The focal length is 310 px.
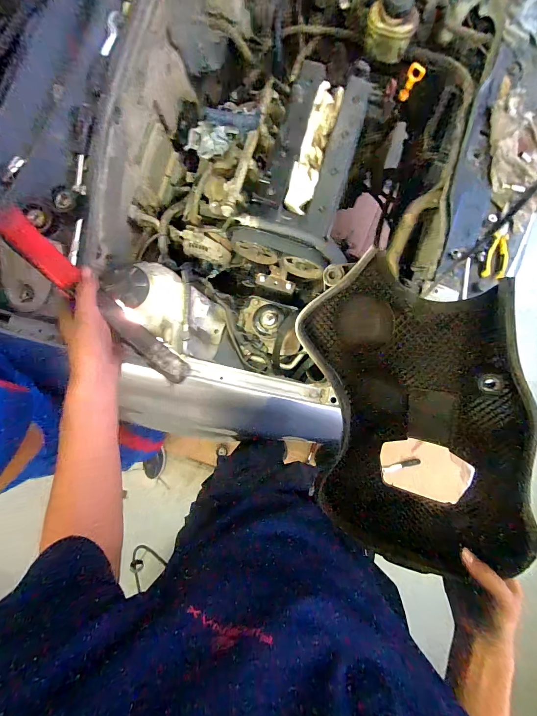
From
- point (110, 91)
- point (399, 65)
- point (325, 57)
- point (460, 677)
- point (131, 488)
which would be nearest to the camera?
point (460, 677)

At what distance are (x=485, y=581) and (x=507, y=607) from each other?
0.04m

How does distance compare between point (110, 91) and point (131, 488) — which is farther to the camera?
point (131, 488)

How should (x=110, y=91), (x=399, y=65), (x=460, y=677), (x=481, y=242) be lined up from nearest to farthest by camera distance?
1. (x=460, y=677)
2. (x=110, y=91)
3. (x=481, y=242)
4. (x=399, y=65)

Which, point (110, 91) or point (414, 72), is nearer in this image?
point (110, 91)

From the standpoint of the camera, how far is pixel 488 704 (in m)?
0.38

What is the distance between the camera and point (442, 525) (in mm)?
410

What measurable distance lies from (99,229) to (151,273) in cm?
12.9

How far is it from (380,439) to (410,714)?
327 mm

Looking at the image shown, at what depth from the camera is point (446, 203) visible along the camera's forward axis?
2.367ft

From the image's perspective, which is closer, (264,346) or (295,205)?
(295,205)

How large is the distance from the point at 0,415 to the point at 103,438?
0.651 feet

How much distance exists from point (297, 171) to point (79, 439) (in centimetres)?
67.7

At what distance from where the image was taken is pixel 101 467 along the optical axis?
1.296 ft

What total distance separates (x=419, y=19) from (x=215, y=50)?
0.54m

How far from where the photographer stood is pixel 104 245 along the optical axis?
2.099 ft

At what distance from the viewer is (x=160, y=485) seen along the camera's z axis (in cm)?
154.1

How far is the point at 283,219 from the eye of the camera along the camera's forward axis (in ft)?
2.24

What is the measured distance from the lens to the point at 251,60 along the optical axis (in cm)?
89.5

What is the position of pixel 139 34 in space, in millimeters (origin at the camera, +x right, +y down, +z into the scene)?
(-264, -664, 634)

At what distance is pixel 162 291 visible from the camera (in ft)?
2.13

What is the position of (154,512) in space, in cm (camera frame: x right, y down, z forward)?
(-55.9, 75.8, 151.6)

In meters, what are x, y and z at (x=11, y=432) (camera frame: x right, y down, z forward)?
(-0.397, 0.115, 0.477)
